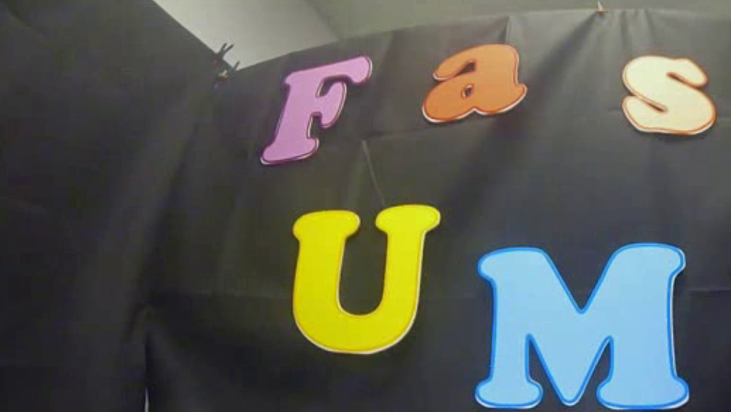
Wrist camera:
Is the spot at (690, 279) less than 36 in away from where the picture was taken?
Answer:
yes
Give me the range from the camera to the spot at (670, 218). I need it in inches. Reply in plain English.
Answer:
Looks like 24.9 in.
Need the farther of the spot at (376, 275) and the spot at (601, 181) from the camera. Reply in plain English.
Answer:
Probably the spot at (376, 275).
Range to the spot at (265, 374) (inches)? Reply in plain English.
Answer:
Somewhere near 34.7 in.
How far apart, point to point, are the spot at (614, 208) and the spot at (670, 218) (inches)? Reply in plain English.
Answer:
The distance is about 3.9 in.
